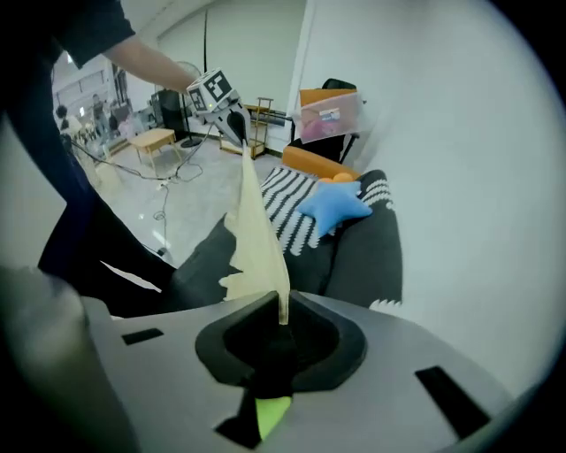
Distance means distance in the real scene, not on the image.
Question: What's the spatial distance between the spot at <355, 168> and the spot at <166, 182>? No need to be exact.
Answer: My estimate is 206 centimeters.

Question: what is distance of the spot at <166, 259> to the camera
No need to be exact.
Answer: About 76 centimeters.

Question: What's the depth to the spot at <355, 168>? No need to be exact.
Answer: Its depth is about 128 centimeters.

Question: So how much further back is the spot at <225, 154> than the spot at <166, 182>, then? No need to be exact.
Answer: The gap is 50 centimeters.

Question: The spot at <254, 116> nearer to the lens than the spot at <211, 213>?
Answer: nope

Question: So is the spot at <286, 211> further from the camera than 130 centimeters, would you say?
Answer: nope

Question: What is the direct line distance between the spot at <166, 259> and the spot at <225, 154>? No need to be exact.
Answer: The distance is about 152 centimeters.

